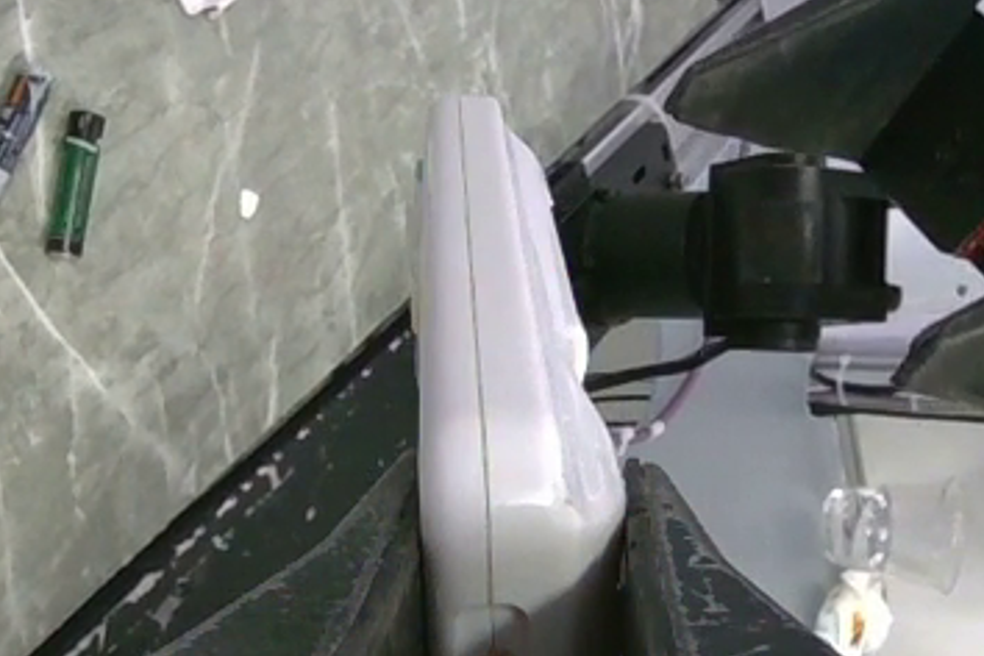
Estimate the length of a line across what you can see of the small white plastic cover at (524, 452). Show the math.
Actual size ≈ 1.9 cm
Edges: (420, 459), (612, 447)
Size in pixels = sqrt((612 - 420)^2 + (459 - 447)^2) = 192 px
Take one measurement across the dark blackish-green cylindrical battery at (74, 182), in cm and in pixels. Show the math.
Actual size ≈ 4.2 cm
Edges: (63, 254), (87, 111)
Size in pixels = sqrt((87 - 63)^2 + (254 - 111)^2) = 145 px
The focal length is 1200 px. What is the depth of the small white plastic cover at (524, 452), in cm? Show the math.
Distance from the camera = focal length * actual size / size in pixels = 1200 * 1.9 / 192 = 11.9 cm
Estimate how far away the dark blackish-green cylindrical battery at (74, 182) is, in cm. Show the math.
Distance from the camera = focal length * actual size / size in pixels = 1200 * 4.2 / 145 = 34.8 cm
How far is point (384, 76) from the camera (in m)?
0.475
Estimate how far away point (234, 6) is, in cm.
40.6
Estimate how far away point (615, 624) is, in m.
0.118
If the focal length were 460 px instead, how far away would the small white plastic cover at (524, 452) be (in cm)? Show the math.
Distance from the camera = focal length * actual size / size in pixels = 460 * 1.9 / 192 = 4.6 cm
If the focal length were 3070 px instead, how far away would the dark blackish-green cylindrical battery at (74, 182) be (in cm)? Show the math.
Distance from the camera = focal length * actual size / size in pixels = 3070 * 4.2 / 145 = 88.9 cm
